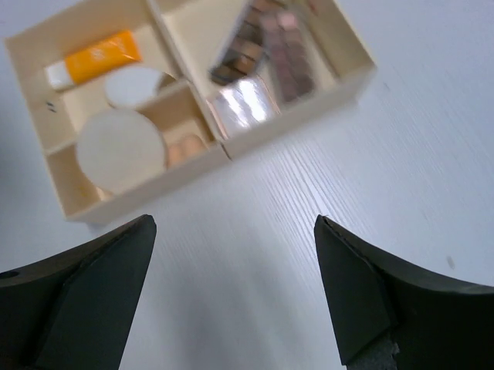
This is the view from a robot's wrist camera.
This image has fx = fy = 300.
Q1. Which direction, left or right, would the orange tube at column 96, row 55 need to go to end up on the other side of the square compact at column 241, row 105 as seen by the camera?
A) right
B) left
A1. A)

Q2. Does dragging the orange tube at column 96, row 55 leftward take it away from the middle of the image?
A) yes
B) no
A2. A)

